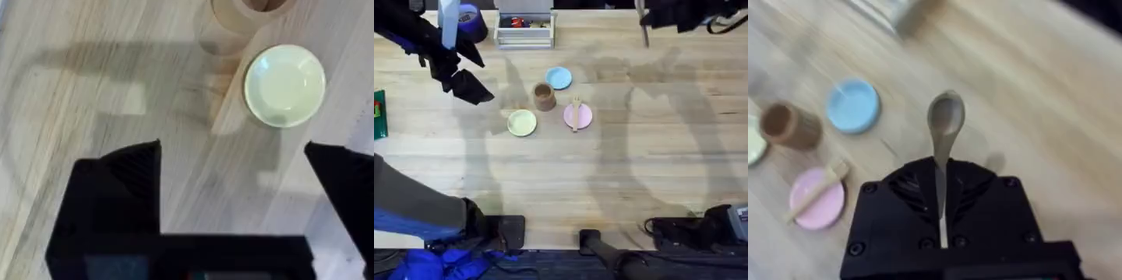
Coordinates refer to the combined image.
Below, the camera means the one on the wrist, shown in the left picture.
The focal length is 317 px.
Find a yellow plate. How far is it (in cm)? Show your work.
Position in the image: (284, 84)
Endpoints: (284, 44), (284, 127)
Size in the image = 127 − 44 = 83 px
Actual size ≈ 7.9 cm
Distance from the camera = focal length × actual size ÷ size in the image = 317 × 7.9 ÷ 83 = 30.2 cm
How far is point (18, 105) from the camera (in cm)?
30.5
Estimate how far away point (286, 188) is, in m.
0.332
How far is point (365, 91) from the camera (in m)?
0.322
